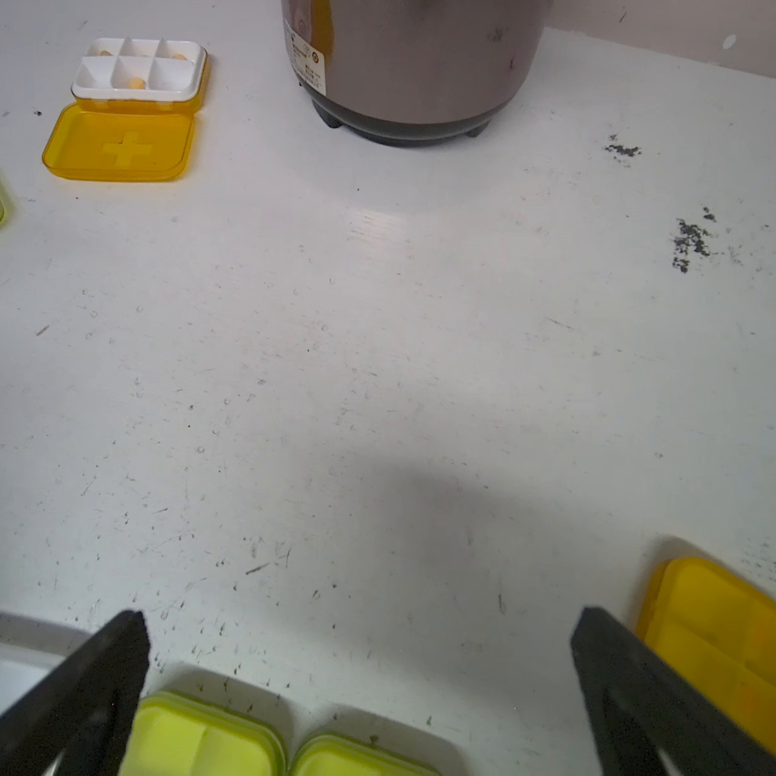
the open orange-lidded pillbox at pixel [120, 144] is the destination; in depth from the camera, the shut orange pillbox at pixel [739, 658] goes farther
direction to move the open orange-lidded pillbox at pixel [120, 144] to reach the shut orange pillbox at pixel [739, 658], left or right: right
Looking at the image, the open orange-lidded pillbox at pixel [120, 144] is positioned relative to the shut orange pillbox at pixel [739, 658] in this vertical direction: up.
